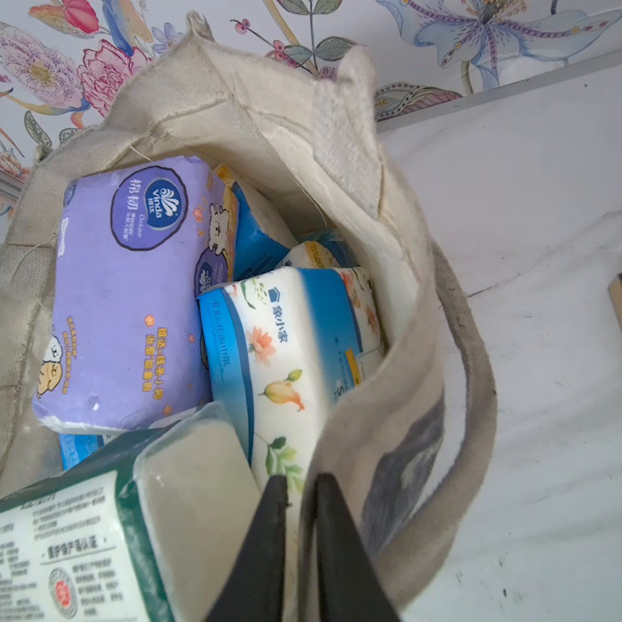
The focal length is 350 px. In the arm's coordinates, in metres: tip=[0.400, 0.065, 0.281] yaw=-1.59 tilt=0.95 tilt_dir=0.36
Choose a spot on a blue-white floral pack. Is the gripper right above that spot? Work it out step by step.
Blue-white floral pack: pixel (286, 345)
Spot straight below the gripper: (438, 469)
Error right in the picture ≈ -0.023 m
Error up in the picture ≈ 0.051 m
Picture right, in the arm's axes = (cos(yaw), sin(yaw)) = (cos(-1.59), sin(-1.59)) = (-0.019, -1.000)
Picture up, in the arm's axes = (-sin(yaw), cos(yaw)) = (1.000, -0.019)
Move = error right × picture right + error up × picture up = -0.023 × (-0.019, -1.000) + 0.051 × (1.000, -0.019) = (0.051, 0.022) m
Goal = tip + move = (0.400, 0.065) + (0.051, 0.022) = (0.451, 0.087) m
Distance to move = √(0.051² + 0.022²) = 0.056 m
Lined up (within 0.02 m)? 0.056 ≥ 0.02, so no
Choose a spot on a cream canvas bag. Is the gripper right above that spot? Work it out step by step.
Cream canvas bag: pixel (351, 161)
Spot straight below the gripper: (438, 469)
Error right in the picture ≈ 0.018 m, ignoring height (the point only appears left of the landing spot because of the viewpoint)
Error up in the picture ≈ 0.106 m
Picture right, in the arm's axes = (cos(yaw), sin(yaw)) = (cos(-1.59), sin(-1.59)) = (-0.019, -1.000)
Picture up, in the arm's axes = (-sin(yaw), cos(yaw)) = (1.000, -0.019)
Move = error right × picture right + error up × picture up = 0.018 × (-0.019, -1.000) + 0.106 × (1.000, -0.019) = (0.106, -0.020) m
Goal = tip + move = (0.400, 0.065) + (0.106, -0.020) = (0.506, 0.045) m
Distance to move = √(0.106² + (-0.020)²) = 0.108 m
Lined up (within 0.02 m)? 0.108 ≥ 0.02, so no
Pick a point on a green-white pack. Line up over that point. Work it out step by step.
Green-white pack: pixel (54, 549)
Spot straight below the gripper: (438, 469)
Error right in the picture ≈ -0.107 m
Error up in the picture ≈ -0.022 m
Picture right, in the arm's axes = (cos(yaw), sin(yaw)) = (cos(-1.59), sin(-1.59)) = (-0.019, -1.000)
Picture up, in the arm's axes = (-sin(yaw), cos(yaw)) = (1.000, -0.019)
Move = error right × picture right + error up × picture up = -0.107 × (-0.019, -1.000) + (-0.022) × (1.000, -0.019) = (-0.020, 0.107) m
Goal = tip + move = (0.400, 0.065) + (-0.020, 0.107) = (0.380, 0.172) m
Distance to move = √((-0.020)² + 0.107²) = 0.109 m
Lined up to begin with (within 0.02 m)? 0.109 ≥ 0.02, so no
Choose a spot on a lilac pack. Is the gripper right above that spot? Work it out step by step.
Lilac pack: pixel (125, 301)
Spot straight below the gripper: (438, 469)
Error right in the picture ≈ -0.106 m
Error up in the picture ≈ 0.076 m
Picture right, in the arm's axes = (cos(yaw), sin(yaw)) = (cos(-1.59), sin(-1.59)) = (-0.019, -1.000)
Picture up, in the arm's axes = (-sin(yaw), cos(yaw)) = (1.000, -0.019)
Move = error right × picture right + error up × picture up = -0.106 × (-0.019, -1.000) + 0.076 × (1.000, -0.019) = (0.078, 0.105) m
Goal = tip + move = (0.400, 0.065) + (0.078, 0.105) = (0.478, 0.170) m
Distance to move = √(0.078² + 0.105²) = 0.131 m
Lined up (within 0.02 m)? 0.131 ≥ 0.02, so no
